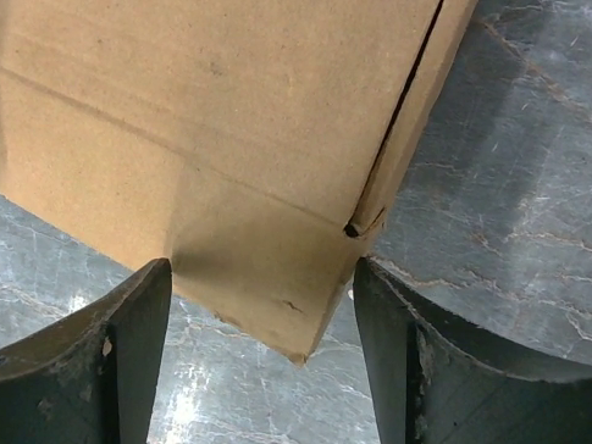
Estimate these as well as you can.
The cardboard at (200, 93) is positioned to the gripper's left.
Along the gripper's pointing direction, the cardboard at (200, 93) lies ahead of the fingertips by 2.9 centimeters.
